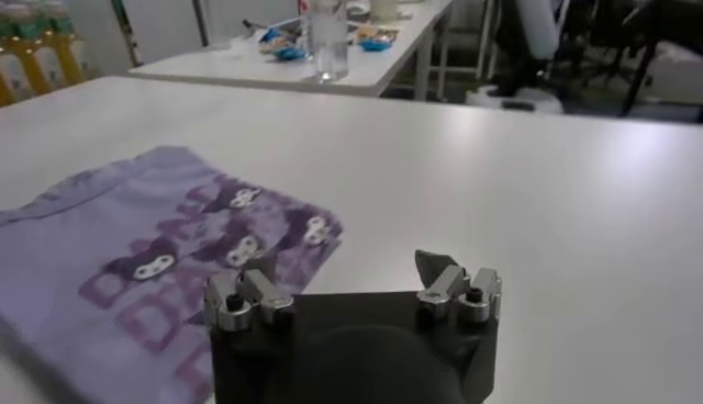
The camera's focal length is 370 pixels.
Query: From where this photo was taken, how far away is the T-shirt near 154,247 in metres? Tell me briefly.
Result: Looks like 0.310 meters.
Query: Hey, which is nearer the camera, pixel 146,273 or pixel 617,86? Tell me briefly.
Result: Pixel 146,273 is closer to the camera.
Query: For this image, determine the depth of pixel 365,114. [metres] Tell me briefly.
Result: It's 0.567 meters away.
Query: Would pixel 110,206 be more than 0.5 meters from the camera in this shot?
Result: Nope.
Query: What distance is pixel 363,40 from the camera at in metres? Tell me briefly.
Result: Somewhere near 1.021 meters.
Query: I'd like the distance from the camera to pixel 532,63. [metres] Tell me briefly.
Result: 2.116 meters from the camera.
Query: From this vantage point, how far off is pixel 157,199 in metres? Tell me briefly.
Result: About 0.372 meters.
